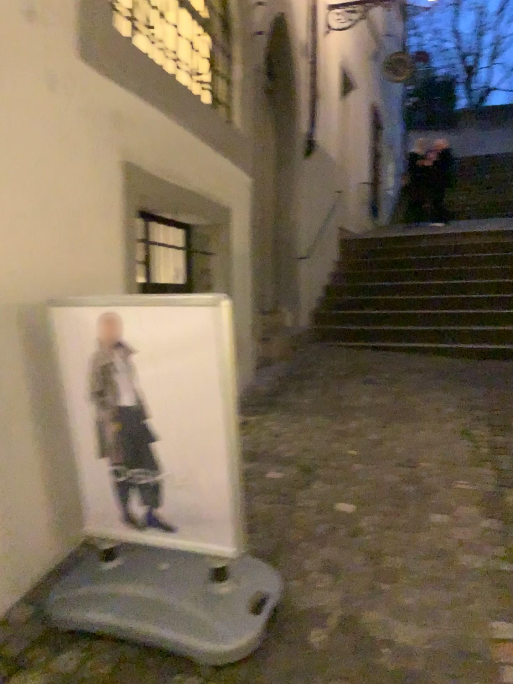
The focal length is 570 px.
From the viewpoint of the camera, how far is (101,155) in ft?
8.40

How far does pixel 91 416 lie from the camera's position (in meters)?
2.06

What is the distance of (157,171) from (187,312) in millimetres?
1569

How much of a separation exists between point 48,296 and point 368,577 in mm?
1631

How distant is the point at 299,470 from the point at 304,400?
4.17ft

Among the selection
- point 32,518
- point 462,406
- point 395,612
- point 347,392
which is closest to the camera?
point 395,612

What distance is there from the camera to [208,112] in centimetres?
384

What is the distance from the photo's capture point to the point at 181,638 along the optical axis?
178 cm

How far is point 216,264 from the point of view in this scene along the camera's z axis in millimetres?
4363

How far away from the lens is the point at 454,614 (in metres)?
1.96

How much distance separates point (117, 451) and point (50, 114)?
131cm

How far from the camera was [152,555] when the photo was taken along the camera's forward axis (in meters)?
2.05

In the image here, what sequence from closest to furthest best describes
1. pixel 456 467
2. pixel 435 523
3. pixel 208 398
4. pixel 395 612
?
pixel 208 398 → pixel 395 612 → pixel 435 523 → pixel 456 467

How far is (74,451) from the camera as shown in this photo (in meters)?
2.35

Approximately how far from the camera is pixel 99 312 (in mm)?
1889

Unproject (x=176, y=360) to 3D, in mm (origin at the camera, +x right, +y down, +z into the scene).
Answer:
(-254, 84, 1841)

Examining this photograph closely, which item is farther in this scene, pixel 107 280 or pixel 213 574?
pixel 107 280

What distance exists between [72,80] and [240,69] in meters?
2.60

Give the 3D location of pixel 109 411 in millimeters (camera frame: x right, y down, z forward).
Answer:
(-504, 266, 1979)

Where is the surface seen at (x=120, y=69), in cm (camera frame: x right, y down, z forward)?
(-64, -125, 270)

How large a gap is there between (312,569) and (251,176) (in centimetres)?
346

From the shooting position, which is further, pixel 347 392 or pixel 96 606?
pixel 347 392

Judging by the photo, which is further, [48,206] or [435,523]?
[435,523]
